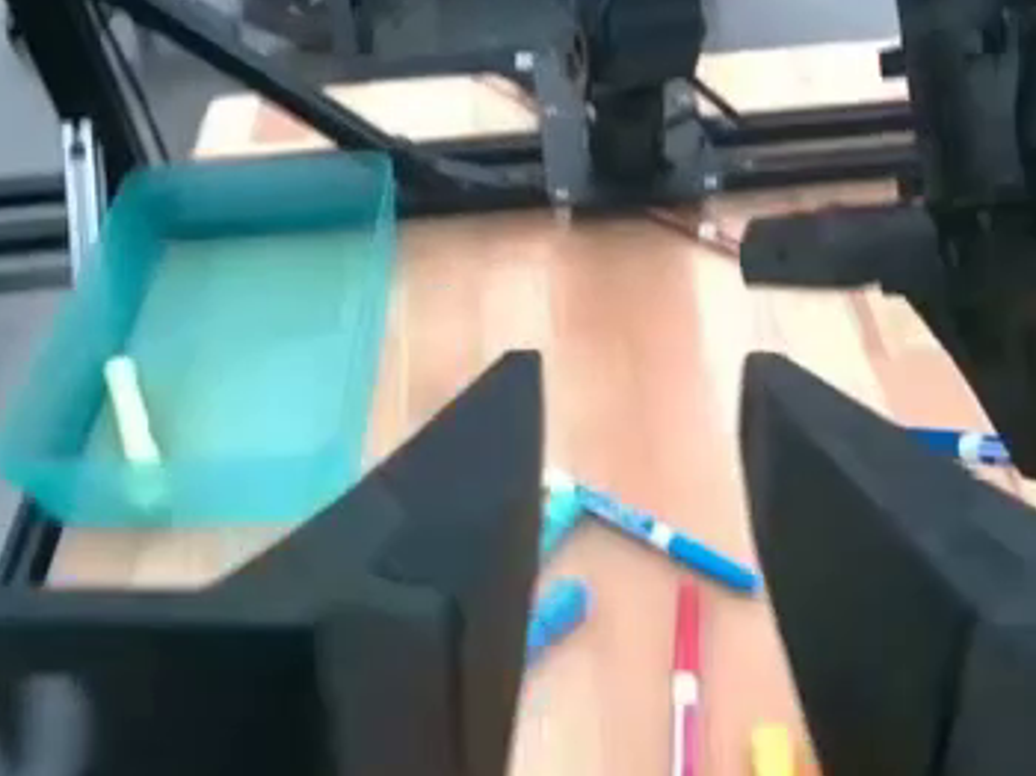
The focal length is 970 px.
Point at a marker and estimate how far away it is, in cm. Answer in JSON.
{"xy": [626, 519], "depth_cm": 50.6}
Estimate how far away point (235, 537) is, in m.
0.52
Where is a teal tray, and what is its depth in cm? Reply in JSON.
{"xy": [238, 268], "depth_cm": 68.1}
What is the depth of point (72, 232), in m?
0.64
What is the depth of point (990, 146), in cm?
28.8
